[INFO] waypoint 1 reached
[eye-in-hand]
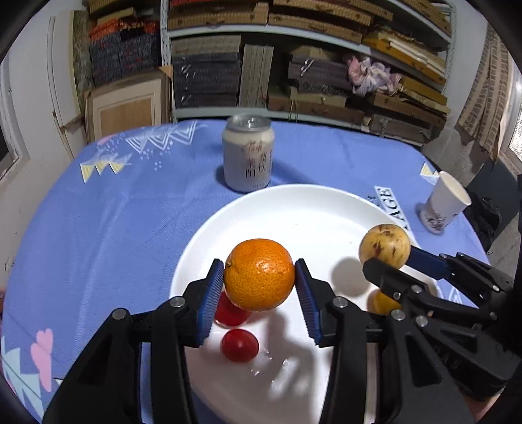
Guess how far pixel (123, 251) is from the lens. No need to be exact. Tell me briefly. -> Estimated at 7 inches.
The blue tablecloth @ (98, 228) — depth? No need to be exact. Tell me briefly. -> Roughly 8 inches from the viewpoint.
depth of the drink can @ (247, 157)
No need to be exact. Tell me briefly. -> Approximately 9 inches.
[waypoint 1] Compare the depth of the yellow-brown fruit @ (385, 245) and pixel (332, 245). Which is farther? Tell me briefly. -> I'd go with pixel (332, 245).
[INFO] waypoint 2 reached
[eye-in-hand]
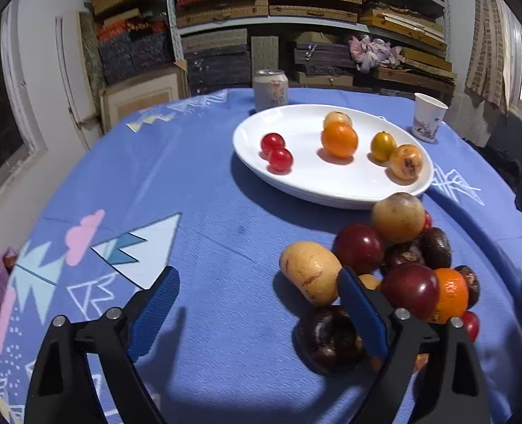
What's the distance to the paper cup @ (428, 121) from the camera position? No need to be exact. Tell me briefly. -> That's 11 inches.
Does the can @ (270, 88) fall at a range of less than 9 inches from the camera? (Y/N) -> N
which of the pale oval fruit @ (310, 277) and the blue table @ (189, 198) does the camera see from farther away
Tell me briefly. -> The blue table, by depth.
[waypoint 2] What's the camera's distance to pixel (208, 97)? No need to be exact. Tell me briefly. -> It's 19 inches away.
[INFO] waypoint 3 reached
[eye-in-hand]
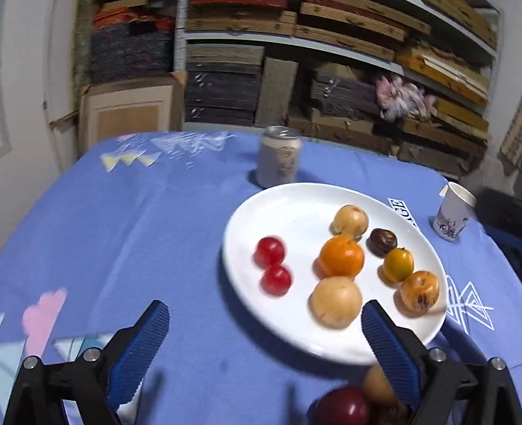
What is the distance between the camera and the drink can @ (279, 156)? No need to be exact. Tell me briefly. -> Looks like 14 inches.
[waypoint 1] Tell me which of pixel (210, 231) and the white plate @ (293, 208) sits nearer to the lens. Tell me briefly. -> Pretty sure it's pixel (210, 231).
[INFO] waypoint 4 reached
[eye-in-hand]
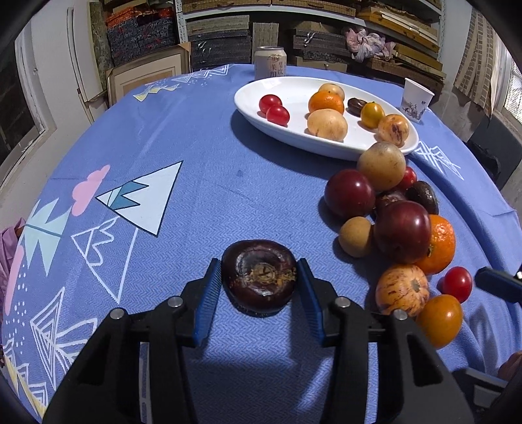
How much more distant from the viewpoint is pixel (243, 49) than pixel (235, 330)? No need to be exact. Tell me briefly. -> 33 inches.
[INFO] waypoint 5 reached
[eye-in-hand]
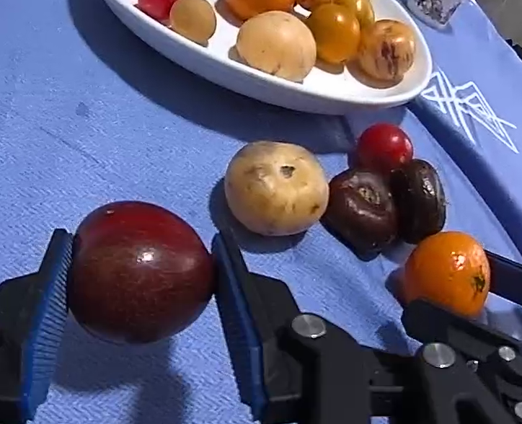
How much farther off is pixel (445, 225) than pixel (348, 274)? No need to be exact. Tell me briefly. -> Something like 2 inches.
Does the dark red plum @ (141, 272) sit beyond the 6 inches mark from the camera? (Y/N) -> N
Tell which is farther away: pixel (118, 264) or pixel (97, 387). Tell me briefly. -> Pixel (97, 387).
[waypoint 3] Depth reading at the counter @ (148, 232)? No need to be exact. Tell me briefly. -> Its depth is about 11 inches.
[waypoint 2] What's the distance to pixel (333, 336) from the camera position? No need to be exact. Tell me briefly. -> 4 inches from the camera.
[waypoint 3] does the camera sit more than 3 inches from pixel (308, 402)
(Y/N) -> Y
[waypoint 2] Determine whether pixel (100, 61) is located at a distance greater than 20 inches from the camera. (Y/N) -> Y
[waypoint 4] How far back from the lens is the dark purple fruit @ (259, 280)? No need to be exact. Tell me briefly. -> The depth is 4 inches.
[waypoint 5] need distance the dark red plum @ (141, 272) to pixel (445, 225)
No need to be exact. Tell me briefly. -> Roughly 8 inches.
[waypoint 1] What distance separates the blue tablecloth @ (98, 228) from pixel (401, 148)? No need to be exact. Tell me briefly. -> Roughly 26 inches in a straight line.
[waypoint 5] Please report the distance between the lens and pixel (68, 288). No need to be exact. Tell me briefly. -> Roughly 4 inches from the viewpoint.
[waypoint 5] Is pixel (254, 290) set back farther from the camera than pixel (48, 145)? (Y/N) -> N
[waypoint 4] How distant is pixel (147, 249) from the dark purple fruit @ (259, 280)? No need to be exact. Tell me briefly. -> The distance is about 4 inches.
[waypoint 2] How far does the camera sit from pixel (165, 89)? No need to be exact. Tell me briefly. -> About 41 inches.
